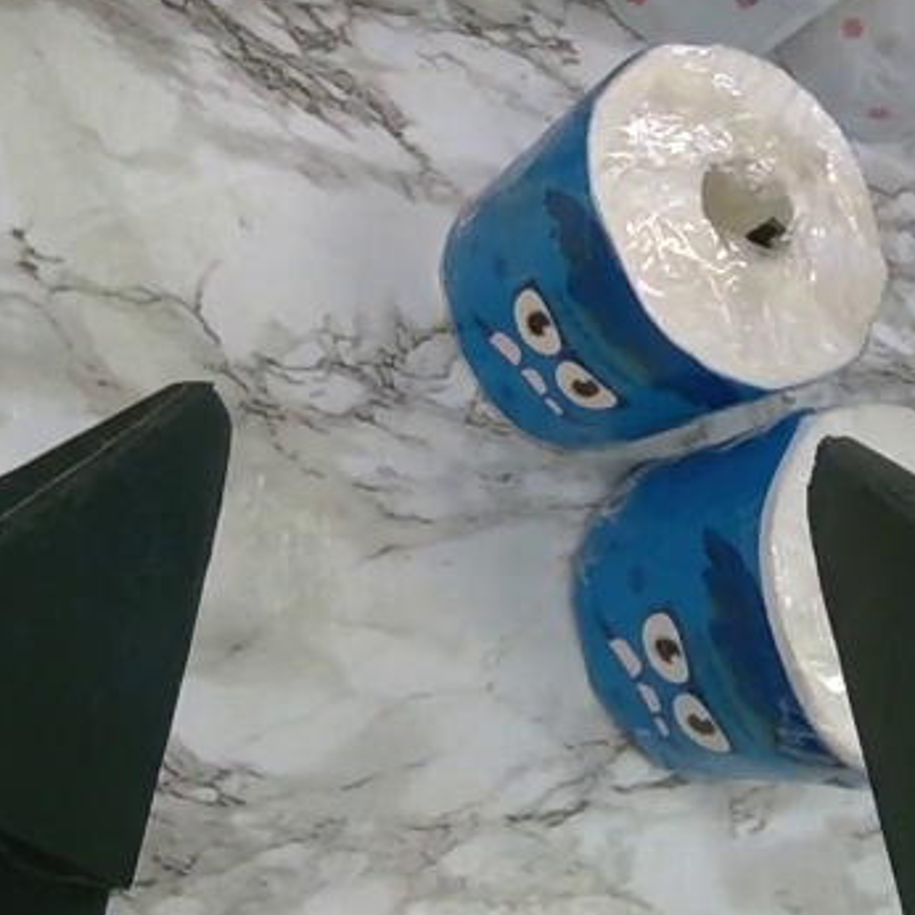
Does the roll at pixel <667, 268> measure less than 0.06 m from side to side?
no
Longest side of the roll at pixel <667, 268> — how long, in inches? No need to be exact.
6 in
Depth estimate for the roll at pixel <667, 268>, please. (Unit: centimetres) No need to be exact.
28 cm
